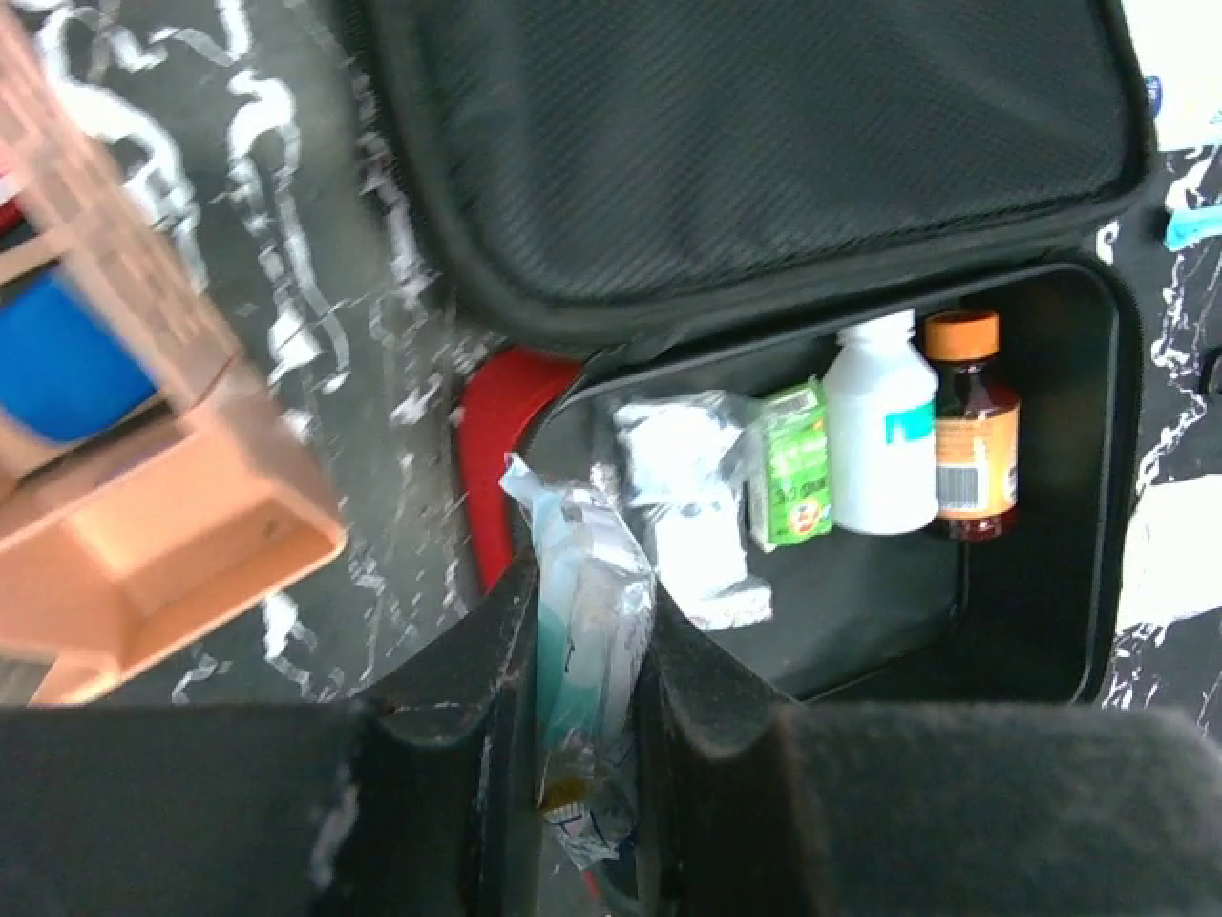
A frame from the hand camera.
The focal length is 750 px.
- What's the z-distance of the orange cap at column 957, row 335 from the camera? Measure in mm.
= 315
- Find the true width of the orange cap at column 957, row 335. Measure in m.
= 0.020
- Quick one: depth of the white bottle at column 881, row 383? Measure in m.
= 0.299
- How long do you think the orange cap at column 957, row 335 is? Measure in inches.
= 1.1
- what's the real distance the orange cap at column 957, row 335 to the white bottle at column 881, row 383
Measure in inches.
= 1.9
